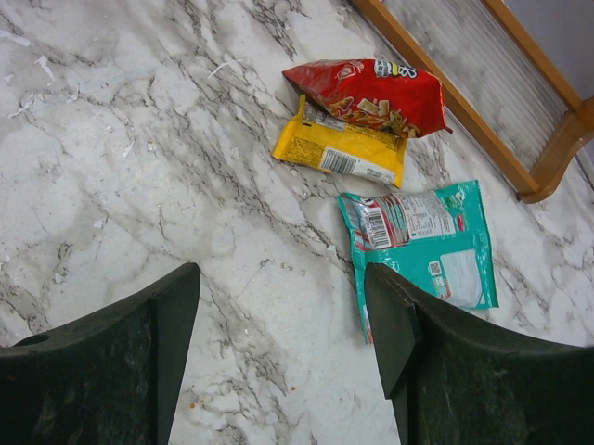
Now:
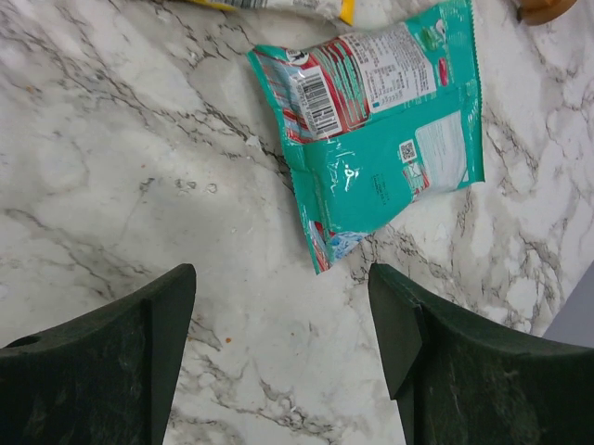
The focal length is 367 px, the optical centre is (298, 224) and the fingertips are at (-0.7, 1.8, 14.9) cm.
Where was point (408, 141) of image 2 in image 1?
[435, 261]
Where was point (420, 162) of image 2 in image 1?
[444, 277]
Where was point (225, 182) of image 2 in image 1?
[311, 270]
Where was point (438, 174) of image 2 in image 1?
[458, 289]
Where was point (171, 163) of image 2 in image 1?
[281, 252]
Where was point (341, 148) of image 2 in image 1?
[389, 257]
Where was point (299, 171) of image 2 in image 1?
[360, 269]
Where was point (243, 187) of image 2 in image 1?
[321, 276]
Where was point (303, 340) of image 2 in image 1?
[348, 408]
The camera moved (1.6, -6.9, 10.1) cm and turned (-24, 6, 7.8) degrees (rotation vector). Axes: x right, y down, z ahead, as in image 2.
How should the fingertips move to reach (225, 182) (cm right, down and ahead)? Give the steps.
In image 1: (311, 270)
Lens distortion: small
Without the rotation = (311, 270) rotated by (24, -6, -7.8) degrees = (267, 114)
Disparity in y = 114 - 182 = -68 px
Pixels from centre = 114 - 224 = -110 px
Depth = (focal length * move down - pixels from centre * move ahead) / disparity = (367 * (-6.9) - (-110) * 10.1) / (-68) = (-2532.3 - (-1111)) / (-68) = -1421.3 / (-68) = 20.9 cm
Right of the camera = (x - centre x) * depth / focal length = (225 - 298) * 20.9 / 367 = -4.2 cm
Down from the camera = (y - centre y) * depth / focal length = (182 - 224) * 20.9 / 367 = -2.4 cm
From the fingertips = (right, down, depth) - fingertips = (-4.2, -2.4, 20.9) - (-0.7, 1.8, 14.9) = (-3.5, -4.2, 6.0) cm
Would the fingertips close on that exact spot? no
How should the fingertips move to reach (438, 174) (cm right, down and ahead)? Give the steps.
In image 1: (458, 289)
Lens distortion: small
Without the rotation = (458, 289) rotated by (24, -6, -7.8) degrees = (414, 114)
Disparity in y = 114 - 174 = -60 px
Pixels from centre = 114 - 224 = -110 px
Depth = (focal length * move down - pixels from centre * move ahead) / disparity = (367 * (-6.9) - (-110) * 10.1) / (-60) = (-2532.3 - (-1111)) / (-60) = -1421.3 / (-60) = 23.7 cm
Right of the camera = (x - centre x) * depth / focal length = (438 - 298) * 23.7 / 367 = 9.0 cm
Down from the camera = (y - centre y) * depth / focal length = (174 - 224) * 23.7 / 367 = -3.2 cm
From the fingertips = (right, down, depth) - fingertips = (9.0, -3.2, 23.7) - (-0.7, 1.8, 14.9) = (9.7, -5.0, 8.8) cm
Would the fingertips close on that exact spot? no
